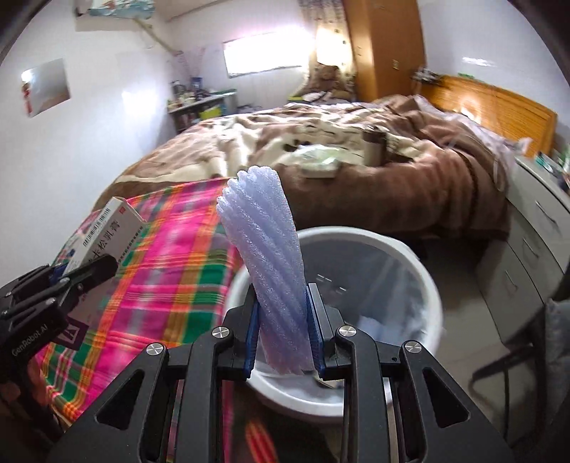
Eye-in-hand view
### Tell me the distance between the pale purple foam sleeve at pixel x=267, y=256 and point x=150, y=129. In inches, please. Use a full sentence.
Going straight from the pale purple foam sleeve at pixel x=267, y=256 to point x=150, y=129 covers 91.9 in.

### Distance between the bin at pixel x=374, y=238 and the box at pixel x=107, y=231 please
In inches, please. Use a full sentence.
Taking depth into account, the bin at pixel x=374, y=238 and the box at pixel x=107, y=231 are 11.5 in apart.

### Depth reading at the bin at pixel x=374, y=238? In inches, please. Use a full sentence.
The depth of the bin at pixel x=374, y=238 is 10.8 in.

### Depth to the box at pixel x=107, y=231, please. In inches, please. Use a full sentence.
The depth of the box at pixel x=107, y=231 is 4.8 in.

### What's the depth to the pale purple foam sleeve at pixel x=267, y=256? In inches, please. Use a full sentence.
The camera sees the pale purple foam sleeve at pixel x=267, y=256 at a depth of 4.0 in.

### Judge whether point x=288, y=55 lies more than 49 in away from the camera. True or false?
true

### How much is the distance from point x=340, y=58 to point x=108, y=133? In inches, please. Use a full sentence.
The direct distance between point x=340, y=58 and point x=108, y=133 works out to 94.8 in.

